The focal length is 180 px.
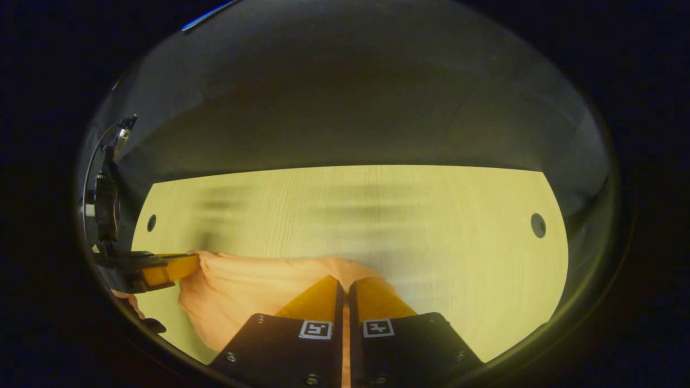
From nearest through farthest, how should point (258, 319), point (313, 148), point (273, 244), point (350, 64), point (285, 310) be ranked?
1. point (258, 319)
2. point (285, 310)
3. point (350, 64)
4. point (273, 244)
5. point (313, 148)

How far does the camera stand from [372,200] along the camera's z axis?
283 mm

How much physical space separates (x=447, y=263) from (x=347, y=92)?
30.1 cm

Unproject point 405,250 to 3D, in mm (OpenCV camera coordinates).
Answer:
(84, 88, 225)

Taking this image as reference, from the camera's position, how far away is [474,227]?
0.228 meters

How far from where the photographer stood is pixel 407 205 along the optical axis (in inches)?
10.65

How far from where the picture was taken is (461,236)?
0.223 metres

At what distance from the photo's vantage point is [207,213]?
306 mm

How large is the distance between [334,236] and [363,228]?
0.148ft

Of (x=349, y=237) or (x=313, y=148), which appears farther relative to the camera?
(x=313, y=148)

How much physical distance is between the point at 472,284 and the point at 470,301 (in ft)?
0.095

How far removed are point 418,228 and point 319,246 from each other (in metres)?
0.148

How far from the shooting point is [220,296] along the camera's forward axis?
182 mm

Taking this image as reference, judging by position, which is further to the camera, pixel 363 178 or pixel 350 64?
pixel 363 178

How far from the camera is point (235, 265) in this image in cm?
21.5

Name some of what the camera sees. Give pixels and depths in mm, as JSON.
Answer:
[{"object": "shirt", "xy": [249, 289], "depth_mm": 196}]

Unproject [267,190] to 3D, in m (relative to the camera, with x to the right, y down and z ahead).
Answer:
(-0.150, -0.008, 0.322)

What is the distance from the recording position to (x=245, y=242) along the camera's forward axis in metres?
0.253
